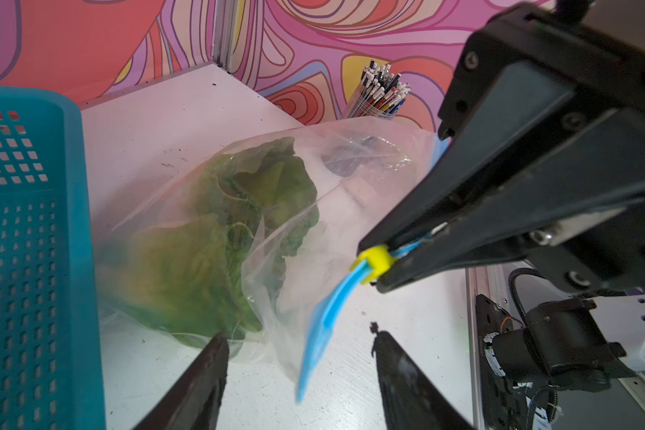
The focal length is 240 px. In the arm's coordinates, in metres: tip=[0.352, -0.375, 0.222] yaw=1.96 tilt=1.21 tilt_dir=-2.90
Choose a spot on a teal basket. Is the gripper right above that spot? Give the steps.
Teal basket: pixel (27, 348)
Going straight down, the gripper lands at: (227, 400)
Gap right in the picture ≈ -0.178 m
Gap up in the picture ≈ 0.029 m
Picture right, in the arm's axes = (cos(yaw), sin(yaw)) = (cos(1.96), sin(1.96)) = (-0.379, 0.925)
Picture up, in the arm's axes = (-sin(yaw), cos(yaw)) = (-0.925, -0.379)
Move = gap right × picture right + gap up × picture up = -0.178 × (-0.379, 0.925) + 0.029 × (-0.925, -0.379) = (0.041, -0.176) m
Target = tip + move = (0.352, -0.375) + (0.041, -0.176) = (0.393, -0.551) m
Length of the move = √(0.041² + (-0.176)²) = 0.181 m
Lined up (within 0.02 m)? 0.181 ≥ 0.02, so no
